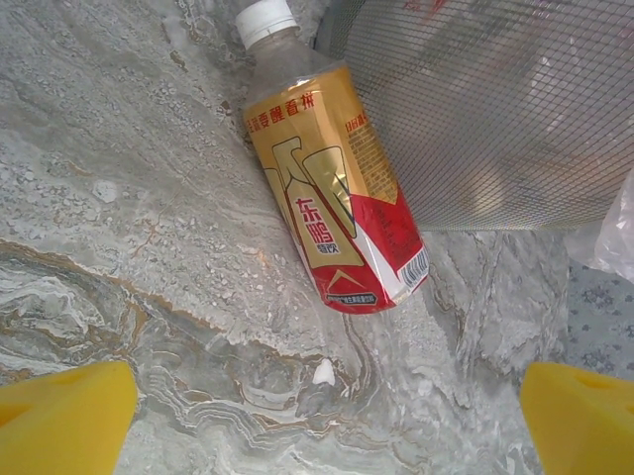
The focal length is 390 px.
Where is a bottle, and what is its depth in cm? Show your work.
Location: (333, 183)
Edges: (267, 179), (374, 132)
Apparent size = √((374 - 267)² + (179 - 132)²) = 117 px
Actual size ≈ 6.7 cm
Distance = focal length × actual size / apparent size = 390 × 6.7 / 117 = 22.3 cm
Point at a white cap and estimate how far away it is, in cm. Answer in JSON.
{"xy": [267, 17], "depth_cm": 19.7}
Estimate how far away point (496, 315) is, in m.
0.47
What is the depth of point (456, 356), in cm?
39.8
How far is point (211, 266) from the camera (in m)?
0.22
